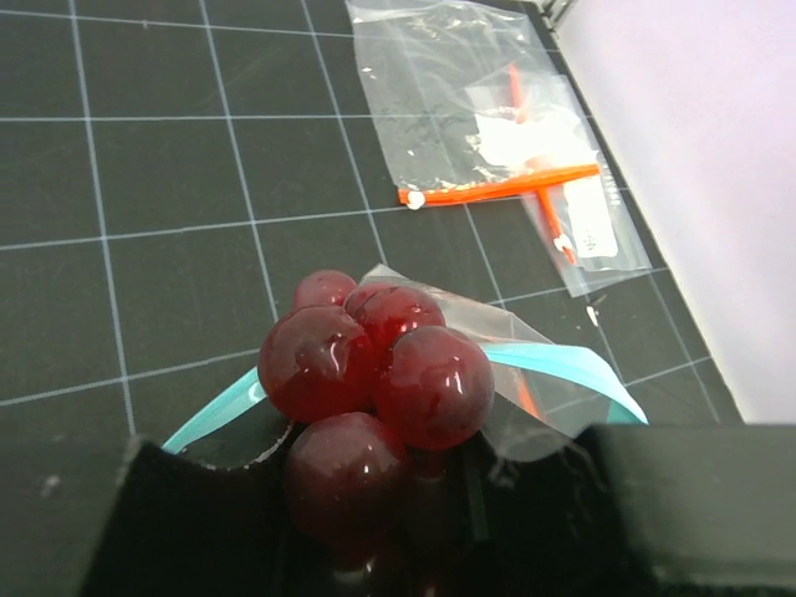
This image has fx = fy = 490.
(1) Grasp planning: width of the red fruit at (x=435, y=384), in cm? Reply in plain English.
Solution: To fit around the red fruit at (x=435, y=384), the fingers should spread 1.9 centimeters.
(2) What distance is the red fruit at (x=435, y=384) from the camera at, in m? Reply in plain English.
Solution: The range from the camera to the red fruit at (x=435, y=384) is 0.075 meters.
